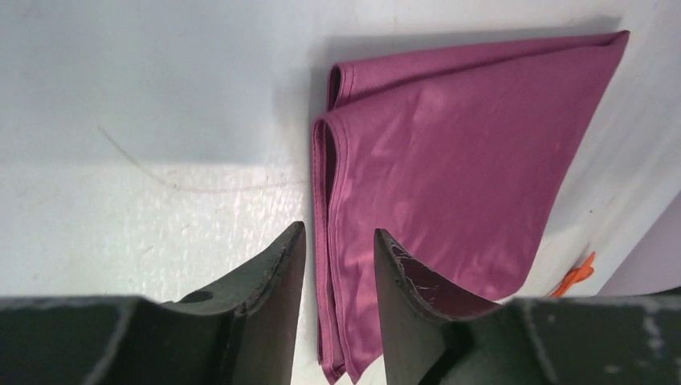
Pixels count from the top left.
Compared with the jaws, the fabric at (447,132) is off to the right.
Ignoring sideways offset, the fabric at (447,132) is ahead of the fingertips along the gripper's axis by 2.9 in.
